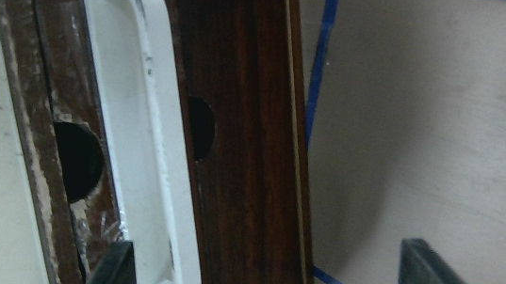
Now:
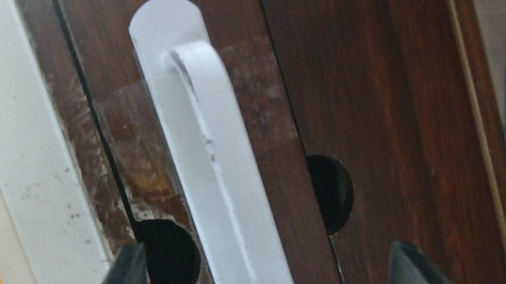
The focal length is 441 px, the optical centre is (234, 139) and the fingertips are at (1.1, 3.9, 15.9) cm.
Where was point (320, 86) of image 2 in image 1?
[204, 45]
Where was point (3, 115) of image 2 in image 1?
out of view
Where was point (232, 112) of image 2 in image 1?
[168, 40]
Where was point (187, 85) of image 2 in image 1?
[138, 11]
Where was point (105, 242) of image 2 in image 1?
[28, 134]
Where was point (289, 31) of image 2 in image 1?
out of view
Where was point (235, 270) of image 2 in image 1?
[134, 173]
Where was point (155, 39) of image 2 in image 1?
out of view
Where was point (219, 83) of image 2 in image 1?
[162, 16]
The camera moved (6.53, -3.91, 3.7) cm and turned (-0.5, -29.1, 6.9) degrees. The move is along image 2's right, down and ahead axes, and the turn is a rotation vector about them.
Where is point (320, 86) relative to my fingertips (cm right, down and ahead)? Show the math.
Match in image 1: (204, 45)
Lens distortion: small
Without the rotation = (204, 45) rotated by (0.5, 29.1, -6.9) degrees = (428, 22)
Disparity in x = 428 - 320 = 108 px
Pixels from centre = 428 - 234 = 194 px
Depth = (focal length * move right - pixels from centre * move ahead) / disparity = (441 * 6.53 - 194 * 3.7) / 108 = (2879.73 - 717.8) / 108 = 2161.93 / 108 = 20.0 cm
Right of the camera = (x - centre x) * depth / focal length = (320 - 234) * 20.0 / 441 = 3.9 cm
Down from the camera = (y - centre y) * depth / focal length = (86 - 139) * 20.0 / 441 = -2.4 cm
From the fingertips = (right, down, depth) - fingertips = (3.9, -2.4, 20.0) - (1.1, 3.9, 15.9) = (2.8, -6.3, 4.1) cm
Would the fingertips close on that exact spot? no
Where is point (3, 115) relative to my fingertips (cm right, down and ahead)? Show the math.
Match in image 1: out of view, so can't triangulate
Depth ≈ 16.4 cm
Right of the camera = (x - centre x) * depth / focal length = (3 - 234) * 16.4 / 441 = -8.6 cm
Down from the camera = (y - centre y) * depth / focal length = (115 - 139) * 16.4 / 441 = -0.9 cm
From the fingertips = (right, down, depth) - fingertips = (-8.6, -0.9, 16.4) - (1.1, 3.9, 15.9) = (-9.7, -4.8, 0.5) cm
Would the fingertips close on that exact spot? no
